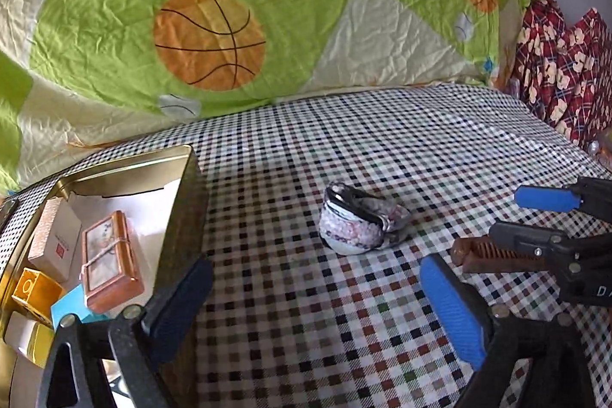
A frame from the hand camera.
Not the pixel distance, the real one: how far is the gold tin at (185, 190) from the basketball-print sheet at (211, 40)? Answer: About 235 mm.
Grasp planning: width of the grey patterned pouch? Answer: About 45 mm.
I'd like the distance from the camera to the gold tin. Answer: About 181 mm.
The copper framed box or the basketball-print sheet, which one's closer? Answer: The copper framed box.
